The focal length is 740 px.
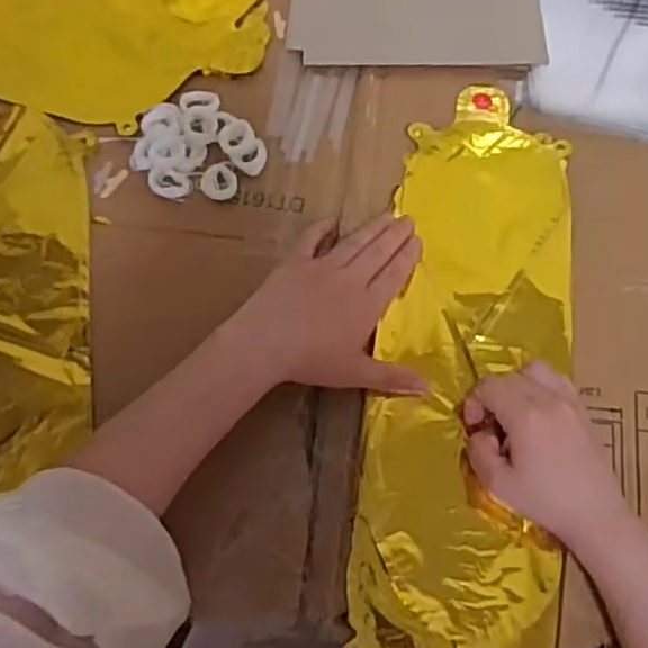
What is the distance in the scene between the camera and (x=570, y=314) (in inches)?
19.98

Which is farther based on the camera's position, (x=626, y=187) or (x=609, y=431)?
(x=626, y=187)

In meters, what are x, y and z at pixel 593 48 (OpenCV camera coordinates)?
(0.295, -0.301, 0.790)

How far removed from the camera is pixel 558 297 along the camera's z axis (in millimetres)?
507

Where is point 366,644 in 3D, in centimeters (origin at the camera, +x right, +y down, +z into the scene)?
(2.6, 19.2, 45.1)

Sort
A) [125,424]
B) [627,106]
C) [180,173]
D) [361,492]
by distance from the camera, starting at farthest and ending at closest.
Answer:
[627,106]
[180,173]
[361,492]
[125,424]

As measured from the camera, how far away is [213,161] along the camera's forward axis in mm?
553

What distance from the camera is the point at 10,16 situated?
0.609m

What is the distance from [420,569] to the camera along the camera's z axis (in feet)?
1.492

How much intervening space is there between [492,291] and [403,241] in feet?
0.235

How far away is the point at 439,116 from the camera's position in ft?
1.878

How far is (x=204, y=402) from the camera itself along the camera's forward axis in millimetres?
423

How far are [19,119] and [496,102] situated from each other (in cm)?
36.4

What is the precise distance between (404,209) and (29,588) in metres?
0.341

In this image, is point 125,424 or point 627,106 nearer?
point 125,424

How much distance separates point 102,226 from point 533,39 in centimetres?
36.9

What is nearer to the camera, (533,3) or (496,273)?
(496,273)

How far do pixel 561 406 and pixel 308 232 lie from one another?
21.2cm

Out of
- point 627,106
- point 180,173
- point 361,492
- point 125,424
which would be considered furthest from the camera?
point 627,106

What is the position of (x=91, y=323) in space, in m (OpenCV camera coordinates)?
(-0.158, -0.001, 0.517)

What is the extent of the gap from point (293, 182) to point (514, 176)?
0.538 feet

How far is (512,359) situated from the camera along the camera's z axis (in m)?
0.499

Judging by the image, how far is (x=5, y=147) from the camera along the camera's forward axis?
56.1cm
